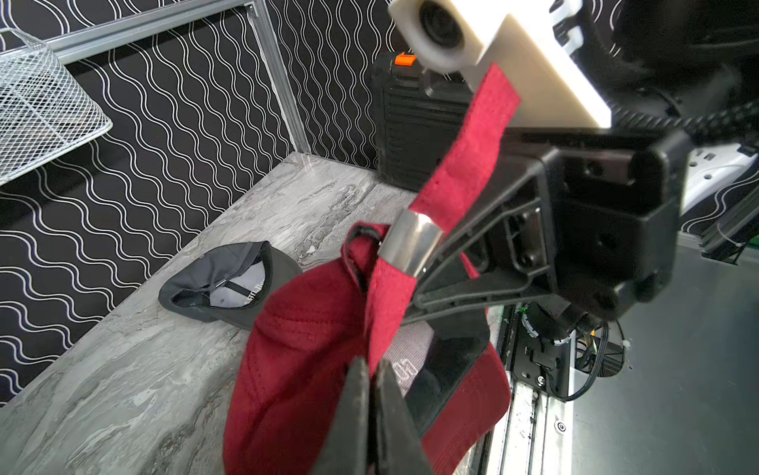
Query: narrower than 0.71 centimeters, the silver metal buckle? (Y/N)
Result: N.
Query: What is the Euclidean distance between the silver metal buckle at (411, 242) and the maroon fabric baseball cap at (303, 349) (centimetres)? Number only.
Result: 7.7
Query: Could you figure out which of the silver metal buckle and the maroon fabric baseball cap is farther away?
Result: maroon fabric baseball cap
